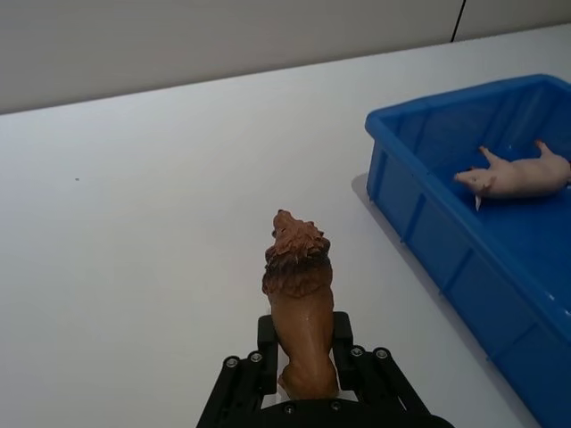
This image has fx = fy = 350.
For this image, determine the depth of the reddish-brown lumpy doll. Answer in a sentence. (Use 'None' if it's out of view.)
The camera sees the reddish-brown lumpy doll at a depth of 16.7 cm.
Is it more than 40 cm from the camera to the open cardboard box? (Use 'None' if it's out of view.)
None
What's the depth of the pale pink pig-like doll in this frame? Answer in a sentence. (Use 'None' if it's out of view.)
From where the picture was taken, the pale pink pig-like doll is about 26.9 cm away.
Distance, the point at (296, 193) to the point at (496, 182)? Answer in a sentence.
The distance from the point at (296, 193) to the point at (496, 182) is 15.6 cm.
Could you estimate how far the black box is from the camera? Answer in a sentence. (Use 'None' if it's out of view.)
None
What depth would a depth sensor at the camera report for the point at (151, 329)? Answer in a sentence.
The point at (151, 329) appears at a camera distance of 21.9 cm.
